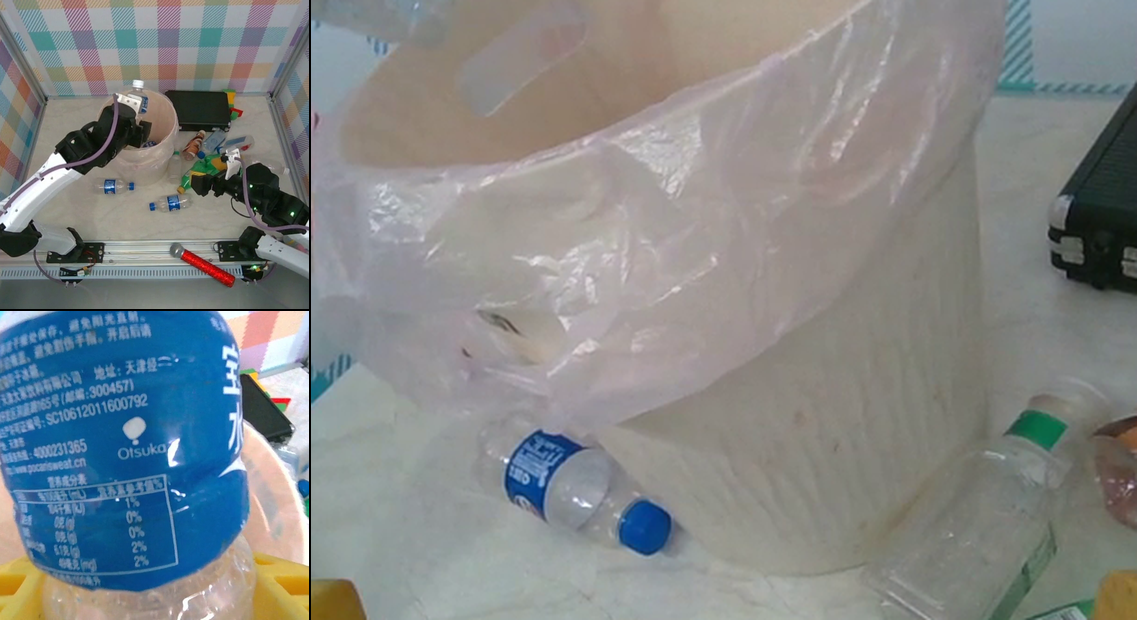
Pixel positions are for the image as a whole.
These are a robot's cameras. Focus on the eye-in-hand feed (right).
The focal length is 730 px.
Where's the loose liner bag at 687,247 relative to you, gripper frame, all three ways in cm? Format: JSON Count left and down and forward as positive. -> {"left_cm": 0.9, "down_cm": -0.9, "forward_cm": 11.9}
